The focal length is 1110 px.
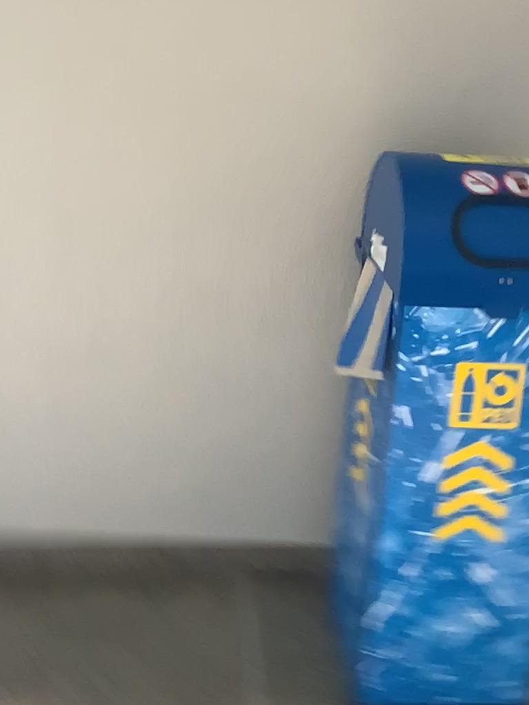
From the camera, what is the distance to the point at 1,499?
259 cm

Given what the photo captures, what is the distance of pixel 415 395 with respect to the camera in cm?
201

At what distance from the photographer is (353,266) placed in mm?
2435

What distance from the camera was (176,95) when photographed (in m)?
2.30

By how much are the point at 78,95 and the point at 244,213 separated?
432mm

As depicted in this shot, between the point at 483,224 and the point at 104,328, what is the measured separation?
922 mm

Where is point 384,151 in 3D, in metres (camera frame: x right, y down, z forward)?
(0.25, -0.42, 2.32)

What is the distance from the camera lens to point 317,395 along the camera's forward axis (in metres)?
2.56

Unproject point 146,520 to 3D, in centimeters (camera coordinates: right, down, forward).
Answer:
(-28, 39, 264)

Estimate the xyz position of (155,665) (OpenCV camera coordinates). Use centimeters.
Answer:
(-22, 65, 236)

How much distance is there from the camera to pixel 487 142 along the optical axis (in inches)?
93.4

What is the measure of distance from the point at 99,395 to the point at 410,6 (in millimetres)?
1089

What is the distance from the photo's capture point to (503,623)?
2210 mm

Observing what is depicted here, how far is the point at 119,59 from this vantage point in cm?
226

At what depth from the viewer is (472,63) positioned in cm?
231
